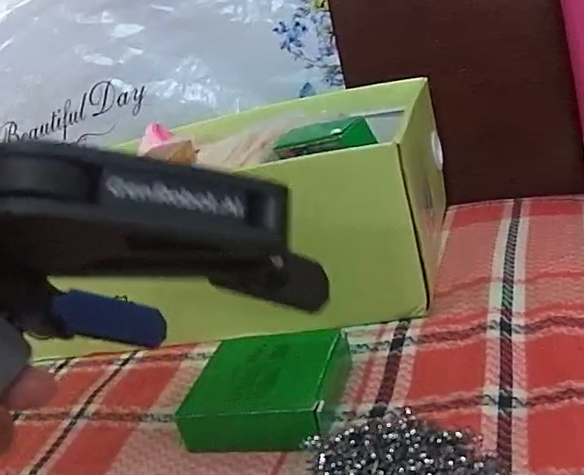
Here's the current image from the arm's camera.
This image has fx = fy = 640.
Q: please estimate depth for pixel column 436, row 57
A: Approximately 41.6 centimeters
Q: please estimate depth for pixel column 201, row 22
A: Approximately 45.6 centimeters
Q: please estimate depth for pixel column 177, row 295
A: Approximately 32.6 centimeters
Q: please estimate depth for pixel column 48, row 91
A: Approximately 51.5 centimeters
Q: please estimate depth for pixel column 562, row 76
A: Approximately 39.3 centimeters
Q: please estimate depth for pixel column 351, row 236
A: Approximately 28.5 centimeters
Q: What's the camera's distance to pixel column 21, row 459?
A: Approximately 27.4 centimeters
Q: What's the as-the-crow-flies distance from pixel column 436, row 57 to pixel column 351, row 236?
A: Approximately 19.2 centimeters
